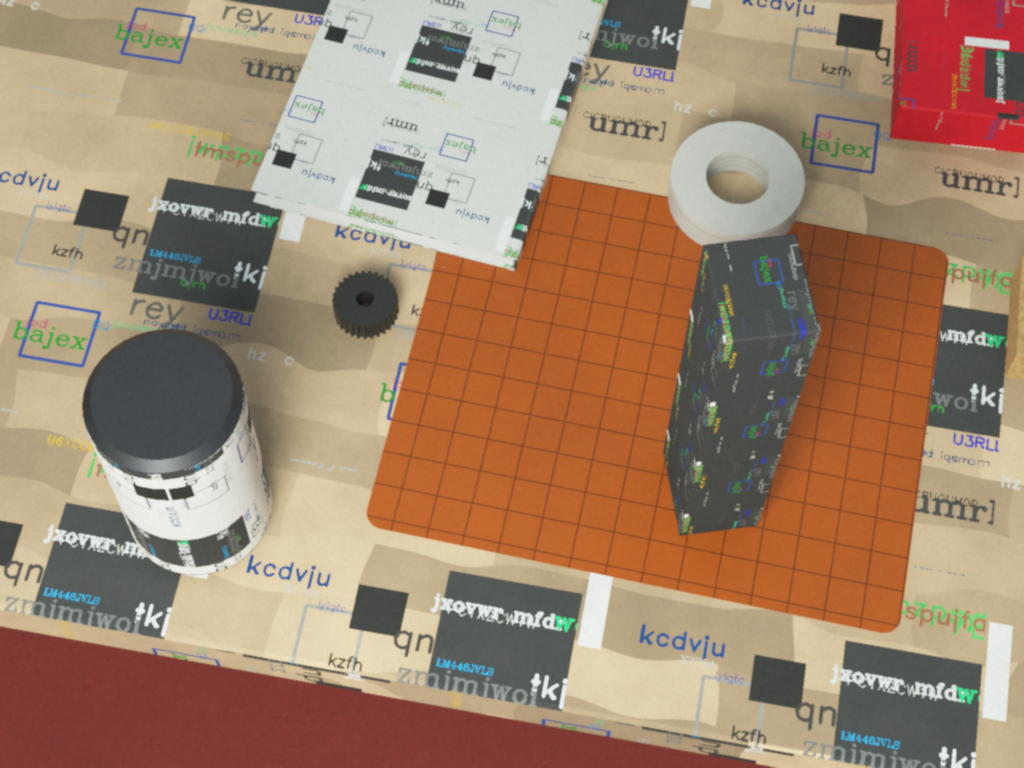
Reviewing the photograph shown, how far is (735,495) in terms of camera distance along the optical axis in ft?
2.791

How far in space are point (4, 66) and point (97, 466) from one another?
0.787 feet

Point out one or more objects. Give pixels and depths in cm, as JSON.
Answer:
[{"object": "can", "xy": [179, 449], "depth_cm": 77.0}, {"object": "box", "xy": [738, 380], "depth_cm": 74.5}]

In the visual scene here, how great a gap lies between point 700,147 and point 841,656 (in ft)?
0.874

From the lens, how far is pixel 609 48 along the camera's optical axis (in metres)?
1.011

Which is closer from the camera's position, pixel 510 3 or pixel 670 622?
pixel 670 622

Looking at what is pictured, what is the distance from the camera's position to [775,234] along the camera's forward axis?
94.8 cm

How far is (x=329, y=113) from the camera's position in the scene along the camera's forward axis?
0.976m

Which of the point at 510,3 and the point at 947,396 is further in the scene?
the point at 510,3

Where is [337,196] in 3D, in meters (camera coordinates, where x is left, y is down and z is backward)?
(0.087, -0.094, -0.953)

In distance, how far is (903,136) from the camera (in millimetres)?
983

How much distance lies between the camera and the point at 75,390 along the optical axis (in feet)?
3.010

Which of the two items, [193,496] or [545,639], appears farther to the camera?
[545,639]

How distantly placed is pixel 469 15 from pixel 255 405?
0.802ft

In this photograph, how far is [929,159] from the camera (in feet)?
3.220

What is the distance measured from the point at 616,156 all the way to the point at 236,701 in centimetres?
93.3

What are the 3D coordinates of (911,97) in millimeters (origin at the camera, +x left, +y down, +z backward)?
(-201, -144, -963)

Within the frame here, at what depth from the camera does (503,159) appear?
96.4cm
